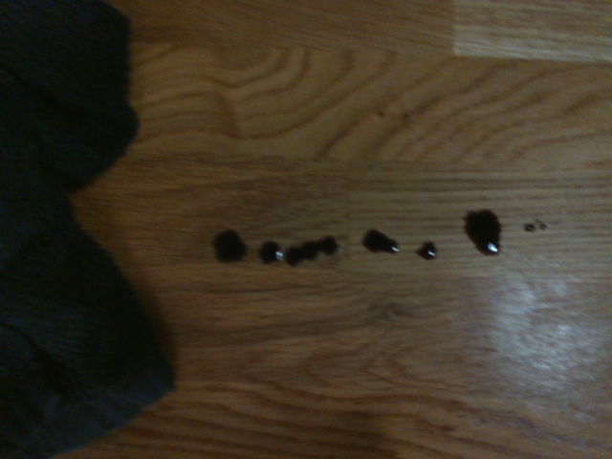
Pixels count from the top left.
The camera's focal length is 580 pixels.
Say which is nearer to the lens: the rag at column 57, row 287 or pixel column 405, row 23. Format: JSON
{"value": "rag at column 57, row 287"}

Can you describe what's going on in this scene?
A wooden surface has a row of dark, glossy liquid drops running across it. A dark, soft-looking cloth lies along the left side. Some light reflects off the wood at the lower right.

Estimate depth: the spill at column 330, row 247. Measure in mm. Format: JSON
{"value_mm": 267}

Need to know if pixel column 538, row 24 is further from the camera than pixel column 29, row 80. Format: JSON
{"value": true}

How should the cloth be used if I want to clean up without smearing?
Blot gently, don't drag it.

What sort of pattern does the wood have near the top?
Wavy, curving grain lines

